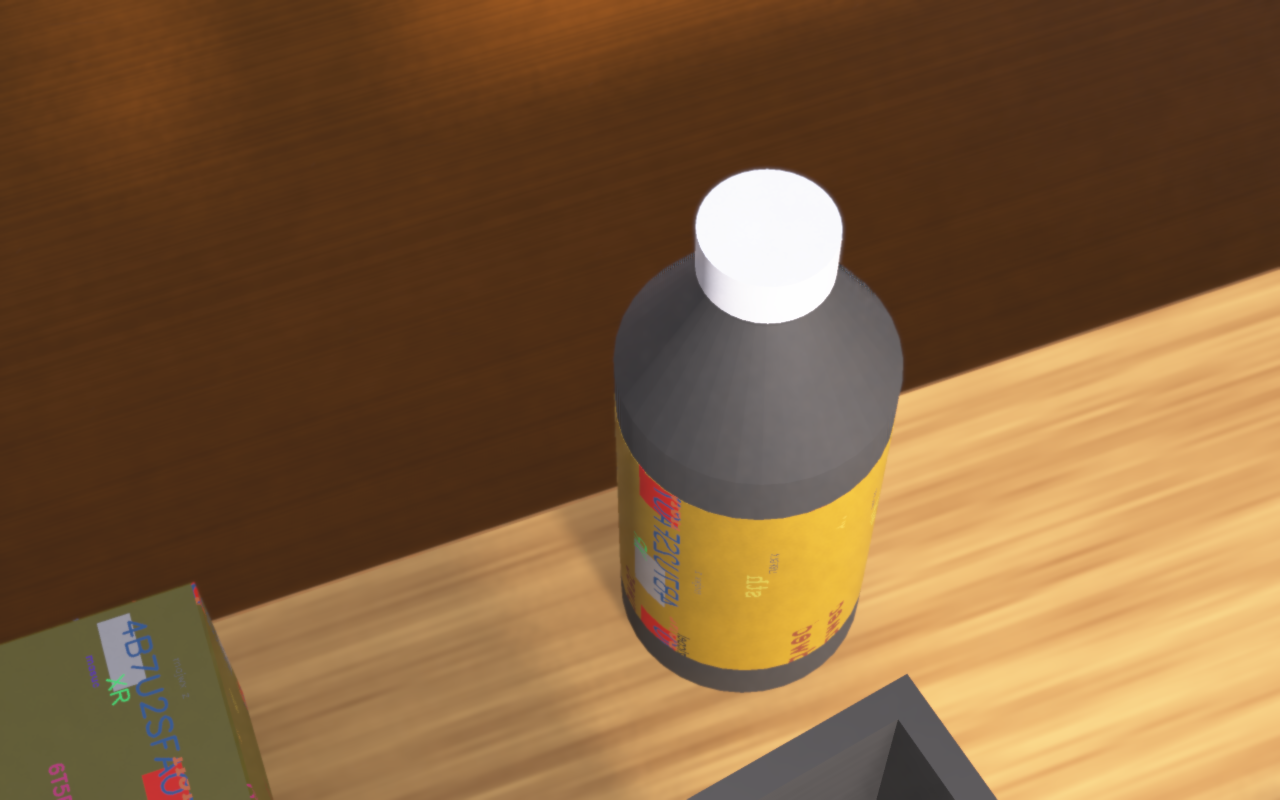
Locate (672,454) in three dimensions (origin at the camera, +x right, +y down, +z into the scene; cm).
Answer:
(0.7, 1.2, 43.6)

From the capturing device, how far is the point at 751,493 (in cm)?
43.6

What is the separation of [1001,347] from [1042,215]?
0.448ft

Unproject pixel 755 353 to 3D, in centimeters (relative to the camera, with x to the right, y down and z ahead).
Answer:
(2.4, -1.0, 41.8)

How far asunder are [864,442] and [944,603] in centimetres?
12.0

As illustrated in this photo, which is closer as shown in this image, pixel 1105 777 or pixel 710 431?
pixel 710 431

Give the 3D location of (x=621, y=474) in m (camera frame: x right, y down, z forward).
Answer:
(-0.004, 0.018, 0.476)

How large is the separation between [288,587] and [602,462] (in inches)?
7.89

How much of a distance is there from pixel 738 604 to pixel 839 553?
2.8cm

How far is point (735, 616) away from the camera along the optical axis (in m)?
0.49

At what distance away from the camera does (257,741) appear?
523mm

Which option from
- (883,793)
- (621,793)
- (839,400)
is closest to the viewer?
(883,793)

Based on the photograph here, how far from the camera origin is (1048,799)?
1.682ft

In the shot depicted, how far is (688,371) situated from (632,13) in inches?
18.58

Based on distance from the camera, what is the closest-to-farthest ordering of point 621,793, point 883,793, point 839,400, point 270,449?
1. point 883,793
2. point 839,400
3. point 621,793
4. point 270,449

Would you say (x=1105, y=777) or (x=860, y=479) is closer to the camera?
(x=860, y=479)

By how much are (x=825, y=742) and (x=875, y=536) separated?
0.881 ft

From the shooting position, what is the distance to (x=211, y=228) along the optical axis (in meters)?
0.89

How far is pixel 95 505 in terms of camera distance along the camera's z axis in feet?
3.38

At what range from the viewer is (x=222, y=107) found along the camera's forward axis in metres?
0.82

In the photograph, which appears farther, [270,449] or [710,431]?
[270,449]

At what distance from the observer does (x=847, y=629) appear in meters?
0.53

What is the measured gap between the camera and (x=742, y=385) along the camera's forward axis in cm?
42.2
